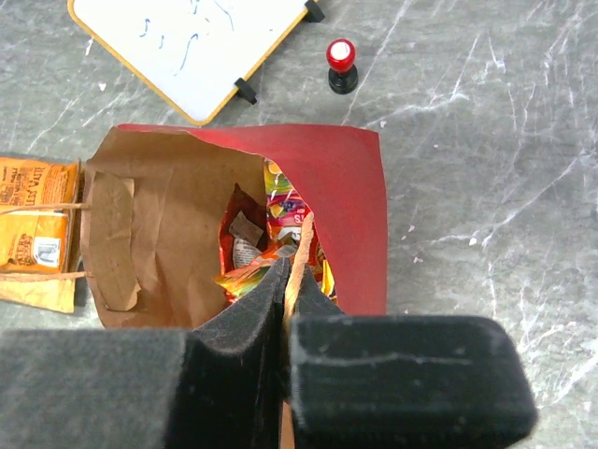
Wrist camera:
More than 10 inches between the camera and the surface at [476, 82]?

yes

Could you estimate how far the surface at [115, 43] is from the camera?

Its depth is about 18.0 inches.

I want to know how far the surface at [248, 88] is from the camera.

Maybe 19.7 inches.

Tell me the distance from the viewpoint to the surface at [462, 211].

18.6 inches.

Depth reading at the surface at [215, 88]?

19.7 inches or so.

